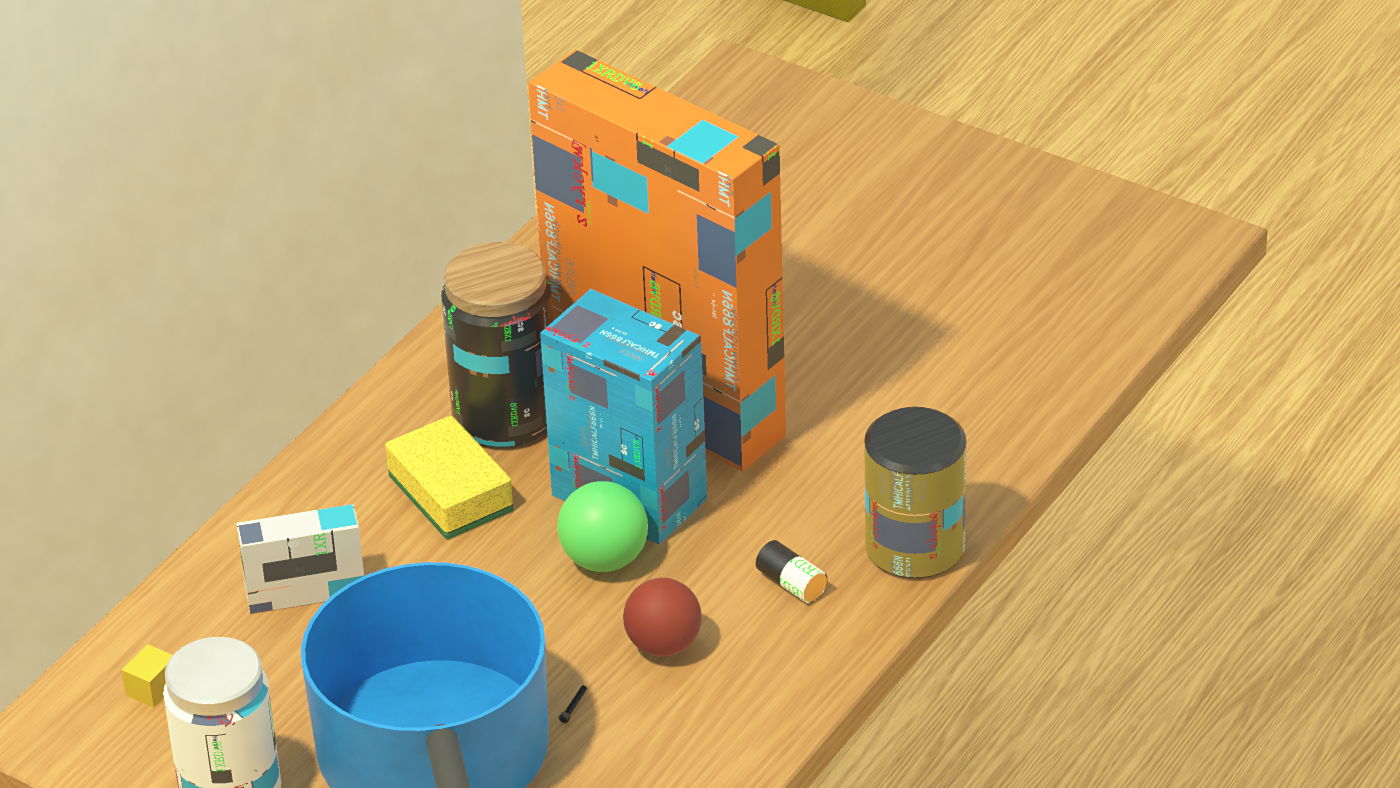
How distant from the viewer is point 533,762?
9.814 feet

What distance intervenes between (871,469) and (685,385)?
5.93 inches

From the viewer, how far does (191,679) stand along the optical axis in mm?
2913

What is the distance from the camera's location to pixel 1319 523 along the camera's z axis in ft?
15.01

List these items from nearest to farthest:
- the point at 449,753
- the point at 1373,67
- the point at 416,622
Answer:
the point at 449,753 → the point at 416,622 → the point at 1373,67

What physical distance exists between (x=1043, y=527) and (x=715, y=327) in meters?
1.47

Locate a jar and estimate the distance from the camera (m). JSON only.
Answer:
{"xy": [497, 341], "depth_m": 3.198}

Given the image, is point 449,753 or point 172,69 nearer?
point 449,753

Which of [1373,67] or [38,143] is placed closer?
[38,143]

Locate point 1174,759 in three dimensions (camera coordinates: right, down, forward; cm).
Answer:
(47.8, 36.8, 431.0)

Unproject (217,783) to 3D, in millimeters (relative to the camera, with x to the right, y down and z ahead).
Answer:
(-332, 268, 2942)

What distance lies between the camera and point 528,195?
3.94m

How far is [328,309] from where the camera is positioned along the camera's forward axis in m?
3.71

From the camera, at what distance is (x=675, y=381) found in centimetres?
311.1

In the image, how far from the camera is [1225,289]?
341.7 centimetres

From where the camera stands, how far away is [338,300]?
12.188 ft

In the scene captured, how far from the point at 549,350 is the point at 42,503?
526 millimetres

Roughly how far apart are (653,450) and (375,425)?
27.8cm

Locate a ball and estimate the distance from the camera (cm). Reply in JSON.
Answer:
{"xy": [602, 526], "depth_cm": 311.7}
